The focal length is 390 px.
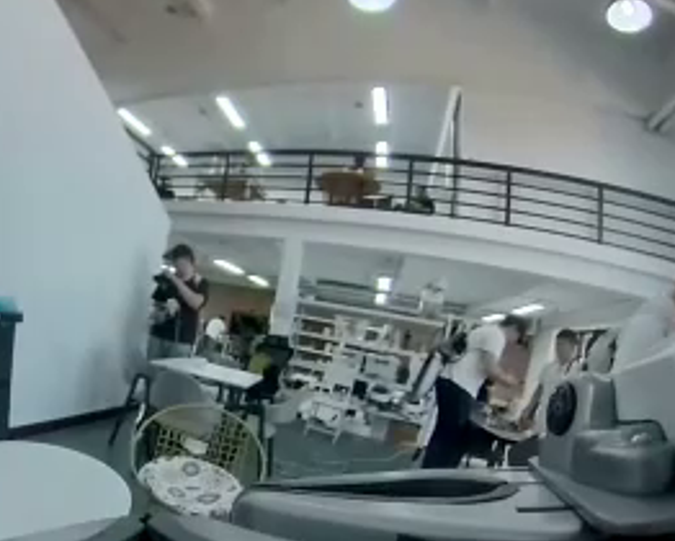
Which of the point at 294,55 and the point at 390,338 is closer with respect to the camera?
the point at 390,338

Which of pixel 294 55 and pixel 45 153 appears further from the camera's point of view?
pixel 294 55

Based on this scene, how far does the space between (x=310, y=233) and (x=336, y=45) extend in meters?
3.004

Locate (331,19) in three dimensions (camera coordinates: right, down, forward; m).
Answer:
(0.175, -3.738, 5.764)

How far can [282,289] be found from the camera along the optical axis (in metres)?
5.203

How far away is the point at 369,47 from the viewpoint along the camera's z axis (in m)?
5.975

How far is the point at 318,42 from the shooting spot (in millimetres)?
5929

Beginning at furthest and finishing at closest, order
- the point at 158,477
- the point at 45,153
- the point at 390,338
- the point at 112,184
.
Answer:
the point at 390,338 > the point at 112,184 > the point at 45,153 > the point at 158,477

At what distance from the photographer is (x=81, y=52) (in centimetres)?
221.0

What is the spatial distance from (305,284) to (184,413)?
12.234 feet

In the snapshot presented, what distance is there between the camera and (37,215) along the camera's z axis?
1931mm

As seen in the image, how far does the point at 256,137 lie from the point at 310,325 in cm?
390.9

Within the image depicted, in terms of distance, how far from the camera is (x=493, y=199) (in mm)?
5709

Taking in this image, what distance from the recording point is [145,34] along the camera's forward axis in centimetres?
547.5

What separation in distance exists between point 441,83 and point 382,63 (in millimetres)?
915

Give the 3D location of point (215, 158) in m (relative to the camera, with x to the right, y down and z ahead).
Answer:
(-1.879, -1.893, 6.229)

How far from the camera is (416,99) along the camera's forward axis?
676.4 centimetres

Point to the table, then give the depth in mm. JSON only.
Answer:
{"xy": [21, 485], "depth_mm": 584}
